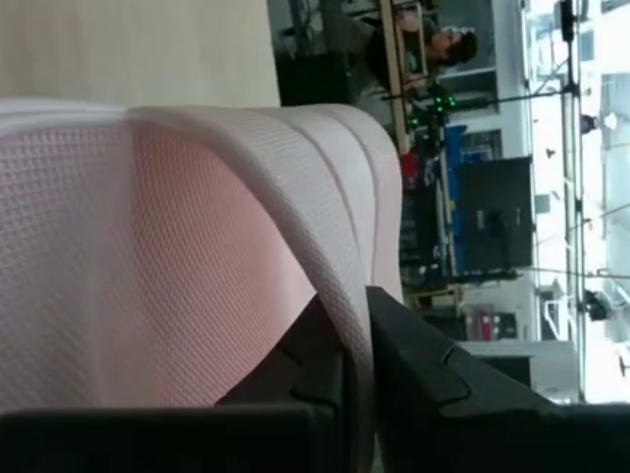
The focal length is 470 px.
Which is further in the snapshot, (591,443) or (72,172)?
(72,172)

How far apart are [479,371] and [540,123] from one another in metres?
4.51

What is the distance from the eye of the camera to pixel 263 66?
24.1 centimetres

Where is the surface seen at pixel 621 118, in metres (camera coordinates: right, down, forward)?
(2.545, -0.974, 3.870)

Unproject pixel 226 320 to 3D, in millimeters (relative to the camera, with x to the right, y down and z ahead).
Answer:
(-26, 25, 141)

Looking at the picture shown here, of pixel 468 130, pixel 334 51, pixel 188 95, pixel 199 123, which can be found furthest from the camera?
pixel 468 130

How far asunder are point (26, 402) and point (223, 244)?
0.06 metres

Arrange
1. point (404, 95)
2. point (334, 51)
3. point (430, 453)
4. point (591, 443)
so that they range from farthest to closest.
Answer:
1. point (404, 95)
2. point (334, 51)
3. point (430, 453)
4. point (591, 443)

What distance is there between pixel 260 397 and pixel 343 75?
8.040ft

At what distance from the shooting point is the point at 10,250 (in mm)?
93

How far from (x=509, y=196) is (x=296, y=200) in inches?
121.52

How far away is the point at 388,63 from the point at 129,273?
8.964ft

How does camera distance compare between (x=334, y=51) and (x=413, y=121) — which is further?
(x=413, y=121)

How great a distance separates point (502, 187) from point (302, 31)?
1.55 m

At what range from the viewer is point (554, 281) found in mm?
4280

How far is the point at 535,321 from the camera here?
4.38 meters

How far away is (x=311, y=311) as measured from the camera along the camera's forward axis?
90 millimetres

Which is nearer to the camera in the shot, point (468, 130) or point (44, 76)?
point (44, 76)

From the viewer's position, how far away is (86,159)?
0.10m

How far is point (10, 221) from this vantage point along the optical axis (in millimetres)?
92

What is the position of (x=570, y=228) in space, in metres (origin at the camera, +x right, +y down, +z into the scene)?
(2.257, -0.073, 4.160)

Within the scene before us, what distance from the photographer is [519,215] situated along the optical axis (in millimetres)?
2905

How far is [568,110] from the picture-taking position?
155.20 inches
